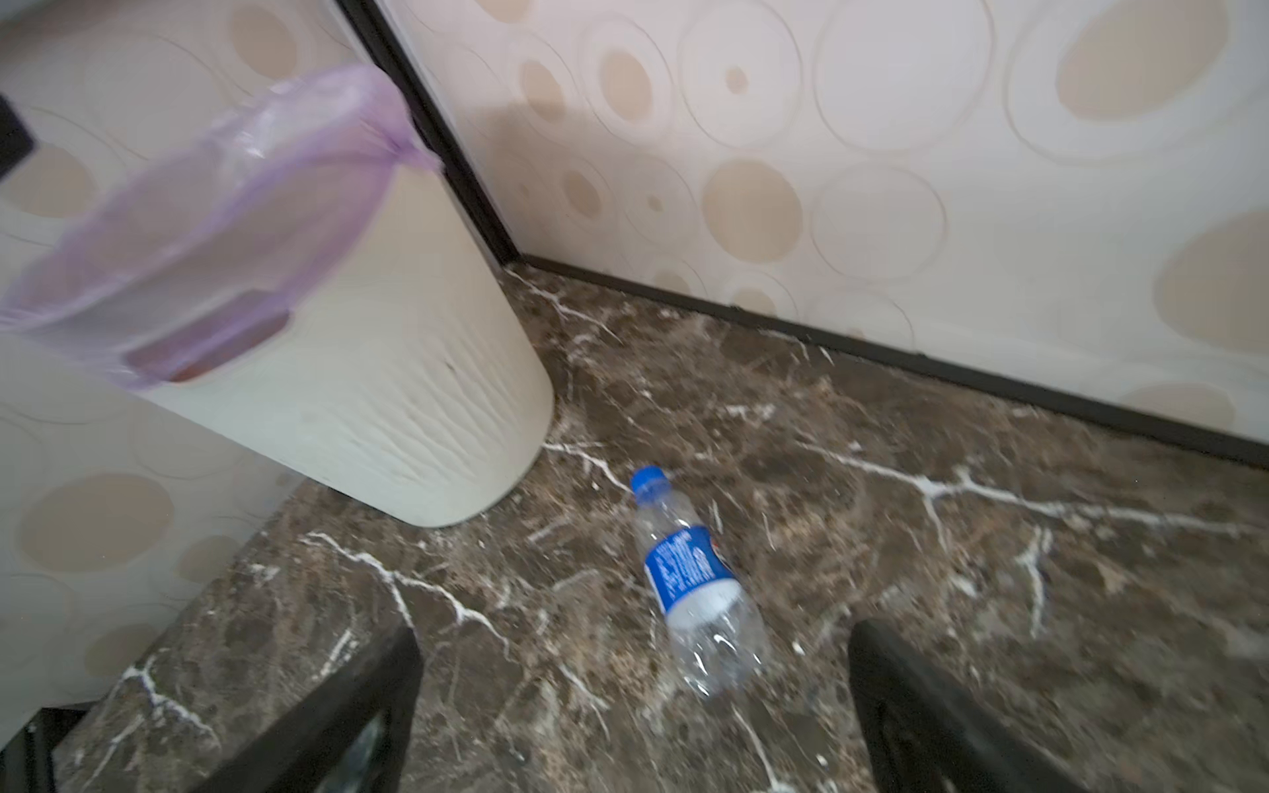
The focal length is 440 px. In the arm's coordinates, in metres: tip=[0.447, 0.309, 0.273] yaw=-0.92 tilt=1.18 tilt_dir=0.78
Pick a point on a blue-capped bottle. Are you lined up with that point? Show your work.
Blue-capped bottle: at (707, 606)
Going straight down, the gripper lands at: (749, 739)
Error right in the picture ~ -0.010 m
Error up in the picture ~ 0.061 m
Picture right, in the arm's axes = (cos(yaw), sin(yaw)) = (cos(-0.92), sin(-0.92)) = (0.606, -0.796)
Picture up, in the arm's axes = (-sin(yaw), cos(yaw)) = (0.796, 0.606)
Move = error right * picture right + error up * picture up = -0.010 * (0.606, -0.796) + 0.061 * (0.796, 0.606) = (0.042, 0.045) m
Target = tip + move = (0.447, 0.309) + (0.042, 0.045) = (0.489, 0.354) m
Distance to move = sqrt(0.042**2 + 0.045**2) = 0.062 m
Lined up (within 0.02 m)? 0.062 >= 0.02, so no
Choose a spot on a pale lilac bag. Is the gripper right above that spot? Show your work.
Pale lilac bag: at (195, 257)
Going straight down, the gripper lands at: (749, 739)
Error right in the picture ~ -0.205 m
Error up in the picture ~ 0.162 m
Picture right, in the arm's axes = (cos(yaw), sin(yaw)) = (cos(-0.92), sin(-0.92)) = (0.606, -0.796)
Picture up, in the arm's axes = (-sin(yaw), cos(yaw)) = (0.796, 0.606)
Move = error right * picture right + error up * picture up = -0.205 * (0.606, -0.796) + 0.162 * (0.796, 0.606) = (0.005, 0.261) m
Target = tip + move = (0.447, 0.309) + (0.005, 0.261) = (0.452, 0.570) m
Distance to move = sqrt(0.005**2 + 0.261**2) = 0.261 m
Lined up (within 0.02 m)? 0.261 >= 0.02, so no
